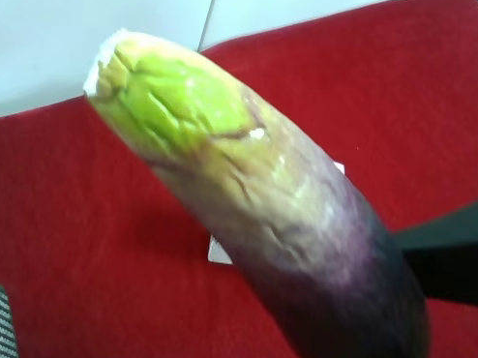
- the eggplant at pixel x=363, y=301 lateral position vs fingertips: 2.9 centimetres right
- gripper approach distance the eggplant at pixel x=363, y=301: 3.1 centimetres
